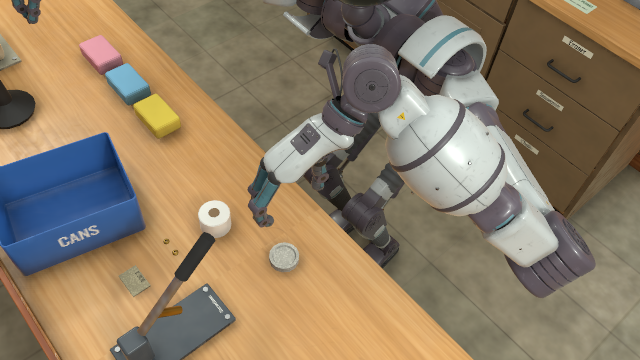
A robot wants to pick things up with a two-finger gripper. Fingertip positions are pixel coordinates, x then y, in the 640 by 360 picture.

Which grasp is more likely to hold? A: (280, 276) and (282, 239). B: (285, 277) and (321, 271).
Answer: A

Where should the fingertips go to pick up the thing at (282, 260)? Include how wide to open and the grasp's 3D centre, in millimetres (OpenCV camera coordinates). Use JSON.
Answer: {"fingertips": [[264, 257], [303, 257]], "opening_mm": 84, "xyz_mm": [-76, 165, 1251]}

